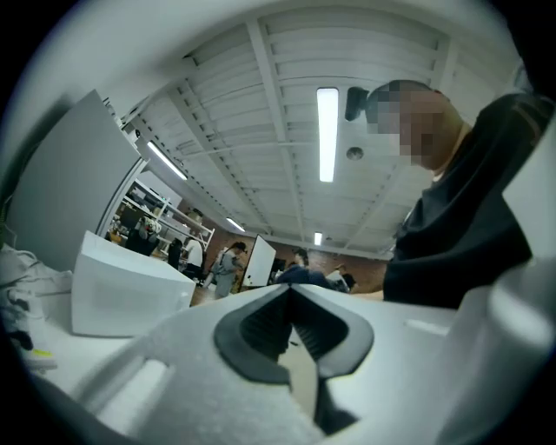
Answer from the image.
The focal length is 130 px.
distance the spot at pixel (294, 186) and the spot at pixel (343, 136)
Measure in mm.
I'd say 1151 millimeters.

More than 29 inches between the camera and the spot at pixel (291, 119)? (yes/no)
yes

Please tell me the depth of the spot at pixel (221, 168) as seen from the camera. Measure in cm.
Approximately 234.1 centimeters.

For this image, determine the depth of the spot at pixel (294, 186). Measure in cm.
I'd say 230.6 centimeters.

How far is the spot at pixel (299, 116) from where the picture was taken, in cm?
Approximately 129.4 centimeters.

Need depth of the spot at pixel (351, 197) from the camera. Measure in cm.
Maybe 234.1 centimeters.

